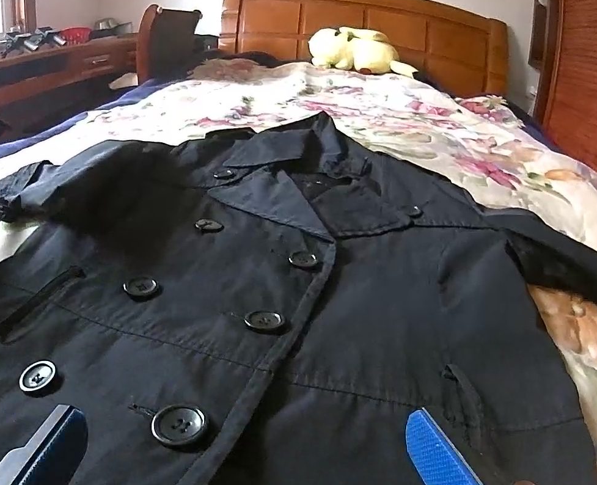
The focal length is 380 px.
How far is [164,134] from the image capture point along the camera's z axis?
0.730 m

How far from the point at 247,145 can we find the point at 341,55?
4.229ft

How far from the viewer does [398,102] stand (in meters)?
1.323

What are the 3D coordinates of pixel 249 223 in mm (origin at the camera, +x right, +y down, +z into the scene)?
(-42, -17, 329)

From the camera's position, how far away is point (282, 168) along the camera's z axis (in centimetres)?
49.5

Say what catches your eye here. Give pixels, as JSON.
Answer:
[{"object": "flowery bed blanket", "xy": [465, 140]}]

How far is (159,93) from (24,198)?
103.9 centimetres

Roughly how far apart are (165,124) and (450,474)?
872 millimetres

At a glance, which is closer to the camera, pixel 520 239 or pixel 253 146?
pixel 520 239

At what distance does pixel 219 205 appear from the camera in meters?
0.356

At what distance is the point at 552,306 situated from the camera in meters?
0.238

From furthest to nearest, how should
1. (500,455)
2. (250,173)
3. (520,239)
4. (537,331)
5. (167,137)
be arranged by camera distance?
(167,137) → (250,173) → (520,239) → (537,331) → (500,455)

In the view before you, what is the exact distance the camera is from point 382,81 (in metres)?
1.469

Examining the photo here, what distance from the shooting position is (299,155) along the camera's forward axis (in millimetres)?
524

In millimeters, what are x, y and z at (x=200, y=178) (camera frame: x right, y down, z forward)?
(-109, -75, 426)

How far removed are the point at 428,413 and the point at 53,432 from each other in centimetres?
10.1

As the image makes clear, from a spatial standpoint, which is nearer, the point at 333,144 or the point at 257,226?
the point at 257,226

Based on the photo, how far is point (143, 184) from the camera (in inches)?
15.02
